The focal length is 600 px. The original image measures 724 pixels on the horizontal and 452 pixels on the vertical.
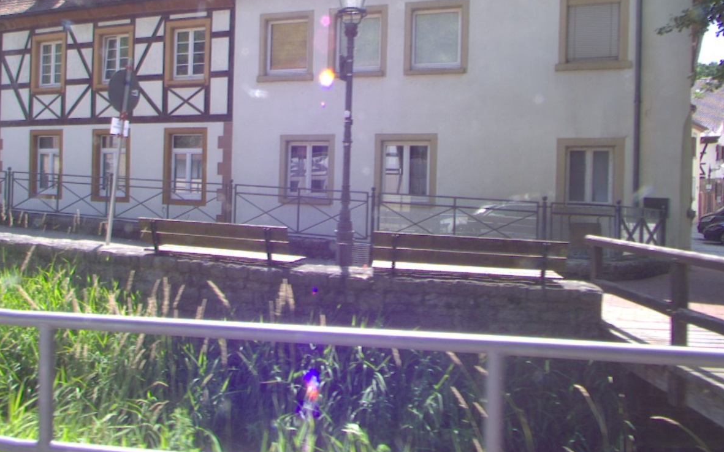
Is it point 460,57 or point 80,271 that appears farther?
point 460,57

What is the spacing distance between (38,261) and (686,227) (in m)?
12.0

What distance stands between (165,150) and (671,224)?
460 inches

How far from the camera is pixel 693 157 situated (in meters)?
13.1

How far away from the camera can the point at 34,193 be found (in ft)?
54.9

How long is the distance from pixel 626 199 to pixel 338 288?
824 cm

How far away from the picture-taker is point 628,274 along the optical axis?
10263 mm

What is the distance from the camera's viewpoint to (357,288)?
656 cm

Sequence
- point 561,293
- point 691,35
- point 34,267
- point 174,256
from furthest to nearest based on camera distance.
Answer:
1. point 691,35
2. point 34,267
3. point 174,256
4. point 561,293

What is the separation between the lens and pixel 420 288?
6471 mm

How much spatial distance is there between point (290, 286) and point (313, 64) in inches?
334

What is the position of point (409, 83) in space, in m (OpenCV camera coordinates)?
(1.05, -3.08, 13.50)

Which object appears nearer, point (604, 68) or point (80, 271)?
point (80, 271)

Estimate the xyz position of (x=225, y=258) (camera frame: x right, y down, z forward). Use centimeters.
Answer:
(-163, 37, 712)

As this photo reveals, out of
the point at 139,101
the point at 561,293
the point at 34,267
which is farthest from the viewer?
the point at 139,101

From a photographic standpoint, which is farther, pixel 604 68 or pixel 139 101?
pixel 604 68

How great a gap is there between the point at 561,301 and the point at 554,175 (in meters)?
6.91

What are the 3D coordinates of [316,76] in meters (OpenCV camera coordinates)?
(-1.09, -3.41, 14.02)

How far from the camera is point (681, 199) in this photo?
40.4 feet

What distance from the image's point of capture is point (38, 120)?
16.5 m

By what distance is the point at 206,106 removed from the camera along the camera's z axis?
1484 cm

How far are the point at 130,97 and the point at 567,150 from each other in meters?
8.82

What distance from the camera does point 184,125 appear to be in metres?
15.0
